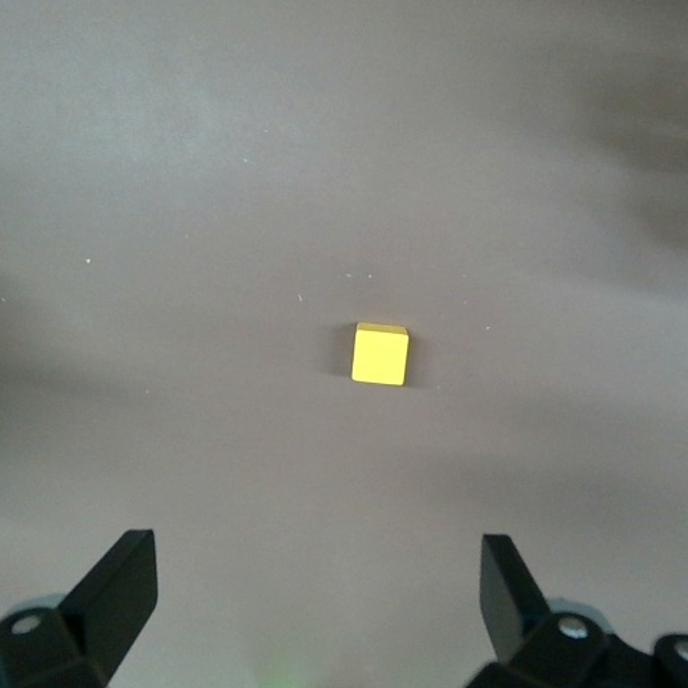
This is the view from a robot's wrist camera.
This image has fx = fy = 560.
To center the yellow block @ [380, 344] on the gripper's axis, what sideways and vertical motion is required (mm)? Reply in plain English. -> Just 33mm to the right and 19mm up.
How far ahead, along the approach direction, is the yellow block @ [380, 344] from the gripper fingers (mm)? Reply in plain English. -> 367mm in the pointing direction.
